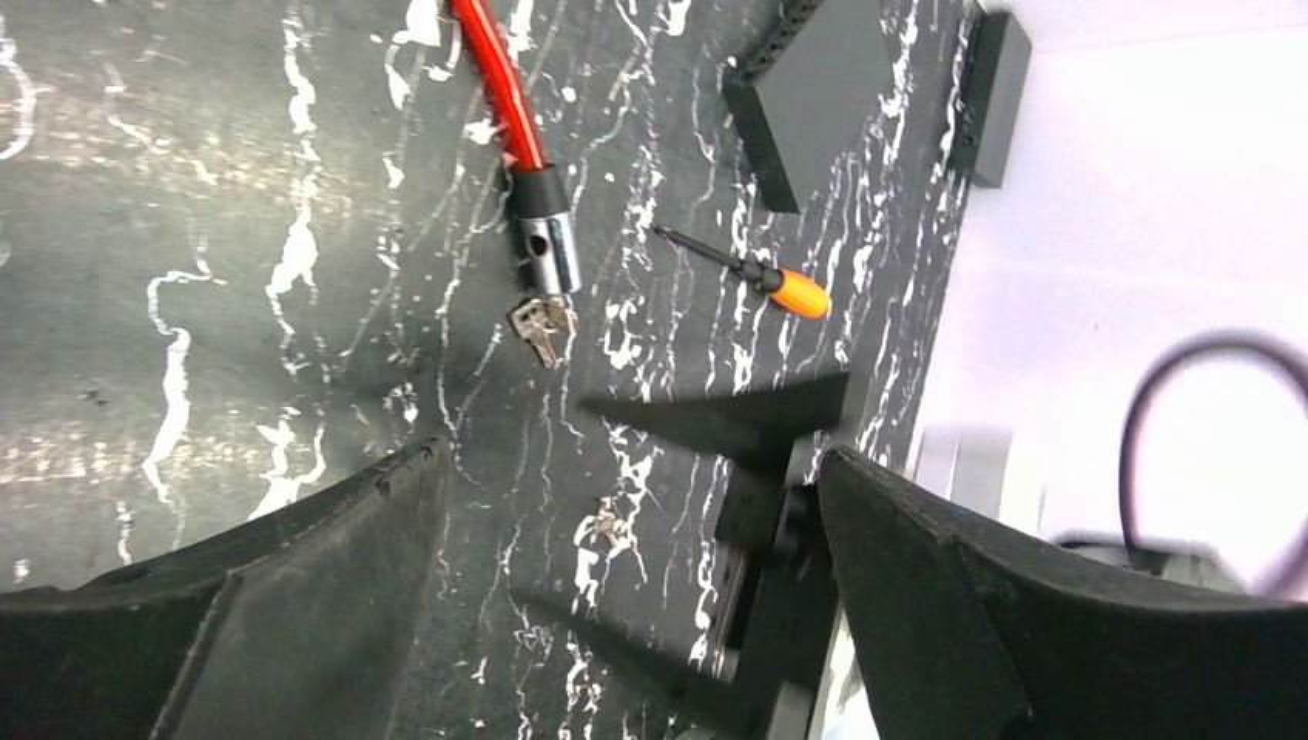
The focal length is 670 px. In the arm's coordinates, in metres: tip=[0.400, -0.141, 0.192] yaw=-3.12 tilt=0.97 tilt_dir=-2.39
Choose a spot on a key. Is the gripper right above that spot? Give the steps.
Key: pixel (545, 324)
Going straight down, the gripper lands at: (307, 332)
Offset right in the picture ≈ 0.115 m
Offset up in the picture ≈ -0.013 m
Picture right, in the arm's axes = (cos(yaw), sin(yaw)) = (cos(-3.12), sin(-3.12)) = (-1.000, -0.022)
Picture up, in the arm's axes = (-sin(yaw), cos(yaw)) = (0.022, -1.000)
Move = offset right × picture right + offset up × picture up = 0.115 × (-1.000, -0.022) + (-0.013) × (0.022, -1.000) = (-0.115, 0.010) m
Goal = tip + move = (0.400, -0.141) + (-0.115, 0.010) = (0.285, -0.131) m
Length of the move = √((-0.115)² + 0.010²) = 0.115 m
Lined up (within 0.02 m)? 0.115 ≥ 0.02, so no
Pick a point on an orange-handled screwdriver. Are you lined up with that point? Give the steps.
Orange-handled screwdriver: pixel (776, 284)
Going straight down, the gripper lands at: (307, 332)
Offset right in the picture ≈ 0.314 m
Offset up in the picture ≈ -0.014 m, ignoring height (the point only appears above the landing spot because of the viewpoint)
Picture right, in the arm's axes = (cos(yaw), sin(yaw)) = (cos(-3.12), sin(-3.12)) = (-1.000, -0.022)
Picture up, in the arm's axes = (-sin(yaw), cos(yaw)) = (0.022, -1.000)
Move = offset right × picture right + offset up × picture up = 0.314 × (-1.000, -0.022) + (-0.014) × (0.022, -1.000) = (-0.314, 0.007) m
Goal = tip + move = (0.400, -0.141) + (-0.314, 0.007) = (0.086, -0.134) m
Length of the move = √((-0.314)² + 0.007²) = 0.314 m
Lined up (within 0.02 m)? 0.314 ≥ 0.02, so no
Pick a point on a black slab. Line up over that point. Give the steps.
Black slab: pixel (818, 93)
Going straight down, the gripper lands at: (307, 332)
Offset right in the picture ≈ 0.333 m
Offset up in the picture ≈ 0.114 m
Picture right, in the arm's axes = (cos(yaw), sin(yaw)) = (cos(-3.12), sin(-3.12)) = (-1.000, -0.022)
Picture up, in the arm's axes = (-sin(yaw), cos(yaw)) = (0.022, -1.000)
Move = offset right × picture right + offset up × picture up = 0.333 × (-1.000, -0.022) + 0.114 × (0.022, -1.000) = (-0.330, -0.121) m
Goal = tip + move = (0.400, -0.141) + (-0.330, -0.121) = (0.070, -0.262) m
Length of the move = √((-0.330)² + (-0.121)²) = 0.351 m
Lined up before moving (within 0.02 m)? 0.351 ≥ 0.02, so no
